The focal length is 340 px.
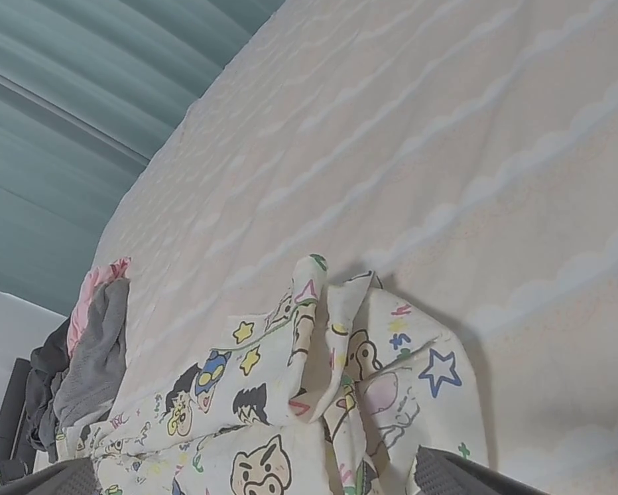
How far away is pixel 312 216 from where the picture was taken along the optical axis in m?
0.33

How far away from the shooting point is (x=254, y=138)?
526mm

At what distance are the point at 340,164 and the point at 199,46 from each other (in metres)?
1.29

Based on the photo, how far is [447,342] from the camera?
173 millimetres

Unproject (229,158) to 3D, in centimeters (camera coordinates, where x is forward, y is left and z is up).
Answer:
(58.6, 13.5, 15.8)

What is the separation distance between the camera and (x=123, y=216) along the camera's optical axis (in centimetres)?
120.7

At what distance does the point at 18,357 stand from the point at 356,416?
9.116 ft

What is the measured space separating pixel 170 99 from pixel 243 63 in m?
0.66

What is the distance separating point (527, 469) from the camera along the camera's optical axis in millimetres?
125

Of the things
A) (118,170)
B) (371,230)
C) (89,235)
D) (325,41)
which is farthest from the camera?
(89,235)

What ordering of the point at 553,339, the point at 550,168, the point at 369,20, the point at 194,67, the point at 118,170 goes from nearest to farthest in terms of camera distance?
1. the point at 553,339
2. the point at 550,168
3. the point at 369,20
4. the point at 194,67
5. the point at 118,170

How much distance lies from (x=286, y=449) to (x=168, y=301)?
1.194 feet

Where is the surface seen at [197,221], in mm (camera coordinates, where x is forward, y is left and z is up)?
(532, 176, 44)

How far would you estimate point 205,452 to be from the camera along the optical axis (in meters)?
0.22

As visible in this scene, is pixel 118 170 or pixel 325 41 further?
pixel 118 170

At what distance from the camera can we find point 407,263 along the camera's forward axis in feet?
0.76

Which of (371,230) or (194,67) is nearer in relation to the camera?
(371,230)

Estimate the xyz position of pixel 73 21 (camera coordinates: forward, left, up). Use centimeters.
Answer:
(106.0, 89.2, 95.4)

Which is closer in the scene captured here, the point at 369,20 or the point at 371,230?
the point at 371,230

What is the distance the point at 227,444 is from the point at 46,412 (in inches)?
29.62

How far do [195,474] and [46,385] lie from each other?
2.415 feet

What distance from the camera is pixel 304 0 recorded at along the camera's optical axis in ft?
2.55

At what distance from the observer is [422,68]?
1.036 ft
